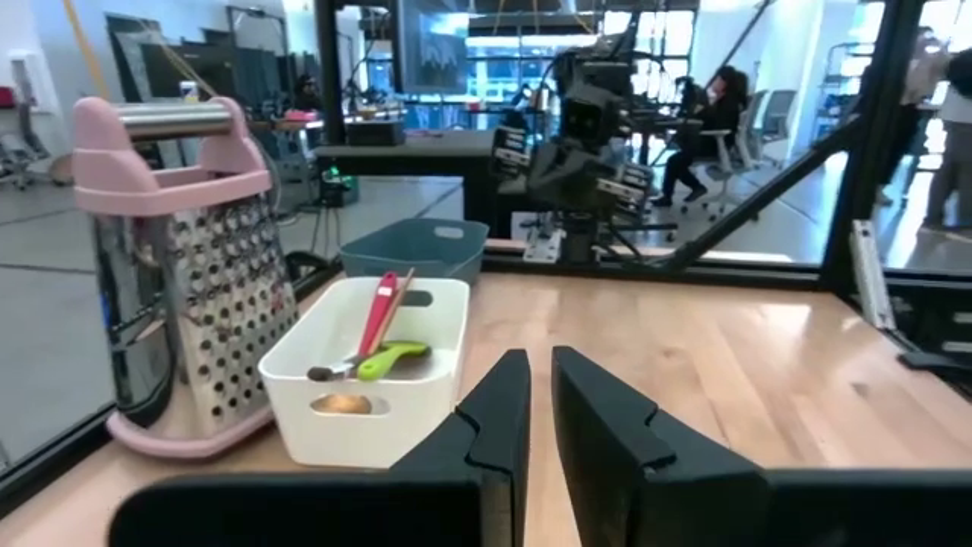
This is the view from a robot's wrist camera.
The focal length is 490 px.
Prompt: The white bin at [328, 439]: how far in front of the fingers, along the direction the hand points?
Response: 0.197 m

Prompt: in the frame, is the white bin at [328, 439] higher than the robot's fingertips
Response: No

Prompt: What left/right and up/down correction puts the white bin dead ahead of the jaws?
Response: Left 0.127 m / down 0.174 m

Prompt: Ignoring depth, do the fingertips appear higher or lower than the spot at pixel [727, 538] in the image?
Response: Higher

